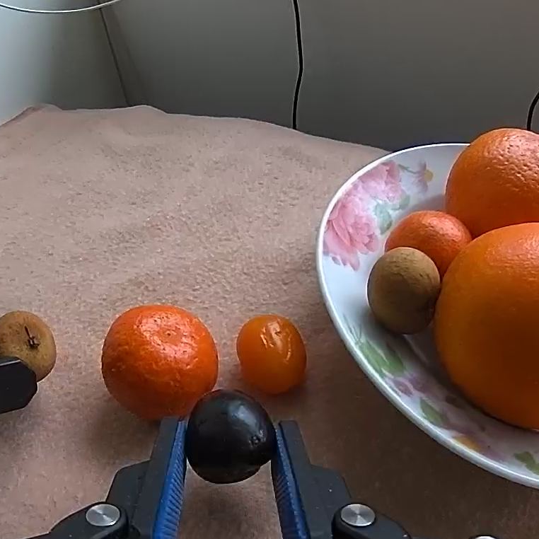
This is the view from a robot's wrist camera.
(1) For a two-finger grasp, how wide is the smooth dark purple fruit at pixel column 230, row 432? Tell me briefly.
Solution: Looks like 24 mm.
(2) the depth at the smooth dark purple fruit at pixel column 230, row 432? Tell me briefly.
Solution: About 109 mm from the camera.
